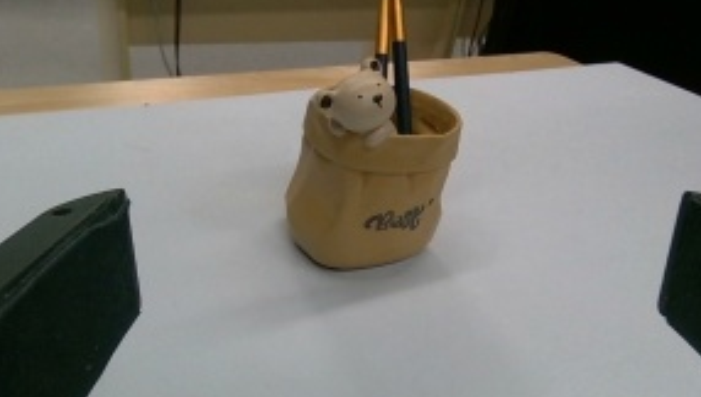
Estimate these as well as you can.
From pixel (285, 28), how far is the holder near (371, 194)? Tell me briefly.
Best guess: 1.585 m.
Who is nearer to the camera, pixel (204, 214) or pixel (199, 351)? Tell me briefly.
Pixel (199, 351) is closer to the camera.
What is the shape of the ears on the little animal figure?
Small and rounded
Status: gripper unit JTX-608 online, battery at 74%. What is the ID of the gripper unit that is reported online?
The gripper unit's ID is JTX-608.
Depth-wise, which is further back, pixel (285, 28) or pixel (363, 390)? Tell me briefly.
My answer is pixel (285, 28).
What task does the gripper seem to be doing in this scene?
Approaching the container to grasp it
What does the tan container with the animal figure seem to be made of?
It seems to be made of ceramic or resin.
